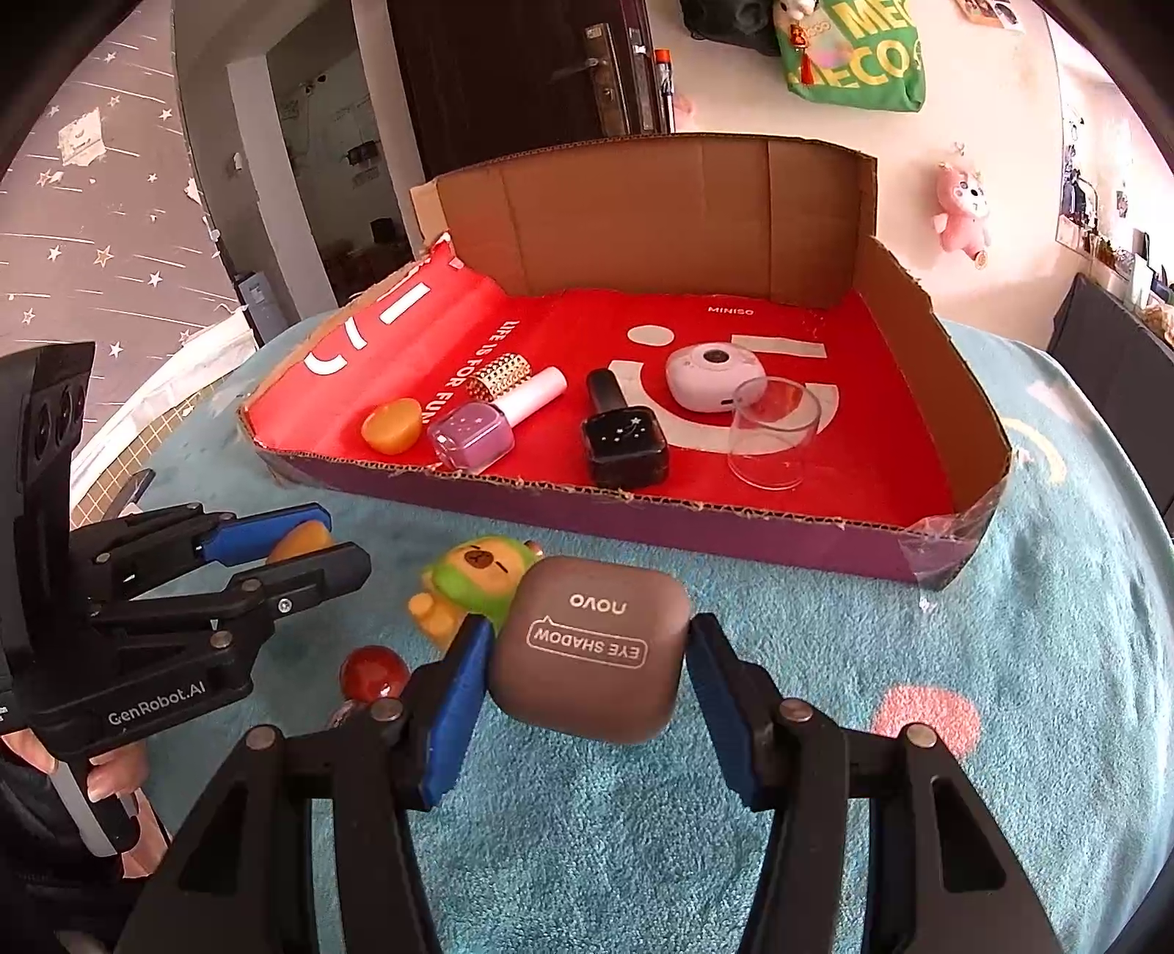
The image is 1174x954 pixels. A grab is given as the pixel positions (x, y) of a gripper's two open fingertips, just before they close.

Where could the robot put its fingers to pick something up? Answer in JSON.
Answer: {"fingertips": [[707, 437], [833, 462]]}

